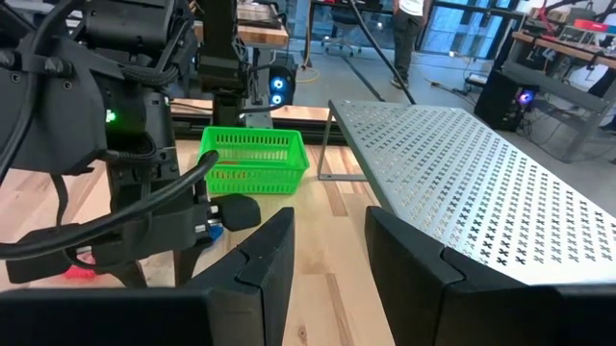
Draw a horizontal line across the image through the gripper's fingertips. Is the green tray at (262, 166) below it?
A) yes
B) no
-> B
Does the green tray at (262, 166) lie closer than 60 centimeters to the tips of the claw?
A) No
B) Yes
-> B
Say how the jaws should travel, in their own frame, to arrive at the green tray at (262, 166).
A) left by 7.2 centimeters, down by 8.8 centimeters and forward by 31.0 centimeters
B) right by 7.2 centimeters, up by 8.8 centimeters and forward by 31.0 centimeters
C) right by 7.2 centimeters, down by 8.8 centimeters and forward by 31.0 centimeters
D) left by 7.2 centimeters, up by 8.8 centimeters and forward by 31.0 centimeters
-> A
